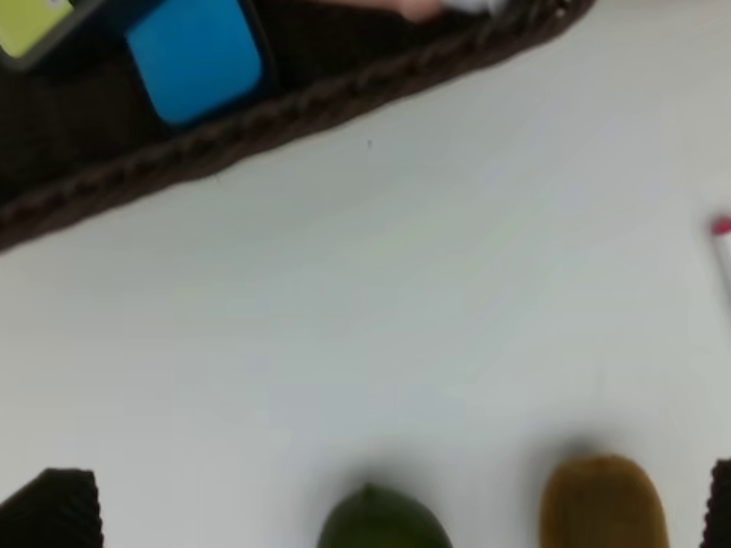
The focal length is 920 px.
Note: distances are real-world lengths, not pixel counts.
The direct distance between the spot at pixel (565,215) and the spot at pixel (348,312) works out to 101 millimetres.
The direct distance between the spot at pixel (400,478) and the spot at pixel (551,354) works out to 83 millimetres.
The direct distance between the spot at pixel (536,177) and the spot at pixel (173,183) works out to 155 millimetres.
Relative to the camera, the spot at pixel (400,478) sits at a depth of 393 millimetres.
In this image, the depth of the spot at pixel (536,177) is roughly 395 millimetres.
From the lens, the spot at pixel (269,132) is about 332 millimetres away.
